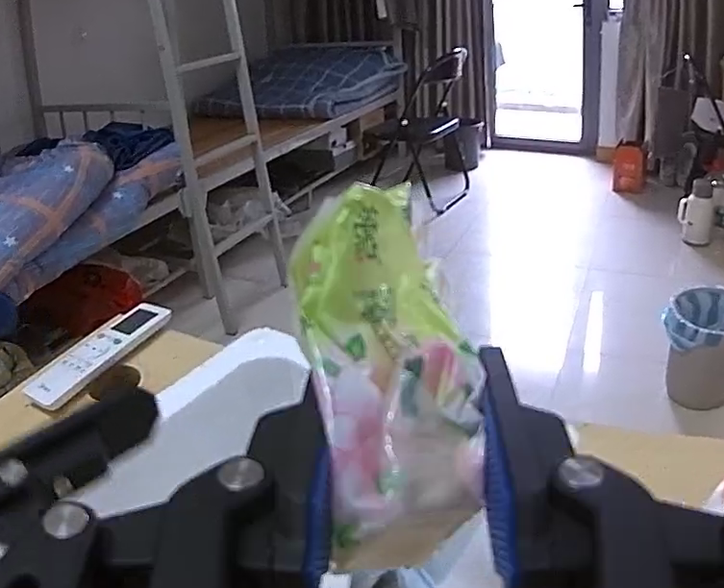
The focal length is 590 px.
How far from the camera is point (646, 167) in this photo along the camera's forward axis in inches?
116.98

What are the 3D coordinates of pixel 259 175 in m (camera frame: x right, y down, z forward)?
(-0.380, -0.427, 2.110)

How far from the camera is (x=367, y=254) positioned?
0.11m

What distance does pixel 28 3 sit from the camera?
2100mm

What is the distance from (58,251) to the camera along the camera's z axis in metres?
1.49

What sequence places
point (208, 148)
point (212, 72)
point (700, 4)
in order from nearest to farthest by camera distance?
point (208, 148), point (700, 4), point (212, 72)

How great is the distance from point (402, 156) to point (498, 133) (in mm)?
724

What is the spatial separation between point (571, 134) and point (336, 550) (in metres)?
3.81

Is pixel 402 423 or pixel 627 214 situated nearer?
pixel 402 423

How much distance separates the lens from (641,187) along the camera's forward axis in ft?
9.55

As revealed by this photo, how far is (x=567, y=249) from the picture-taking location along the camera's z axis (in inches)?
93.67

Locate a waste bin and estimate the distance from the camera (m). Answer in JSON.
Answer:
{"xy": [709, 345], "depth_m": 1.312}

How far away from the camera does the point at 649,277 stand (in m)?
2.09

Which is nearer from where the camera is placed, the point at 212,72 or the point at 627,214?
the point at 627,214

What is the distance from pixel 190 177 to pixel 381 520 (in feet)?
6.08

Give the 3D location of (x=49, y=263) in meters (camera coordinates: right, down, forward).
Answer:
(-0.861, -0.057, 1.463)

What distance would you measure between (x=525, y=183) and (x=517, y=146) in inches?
24.78

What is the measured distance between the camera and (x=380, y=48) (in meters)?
3.44
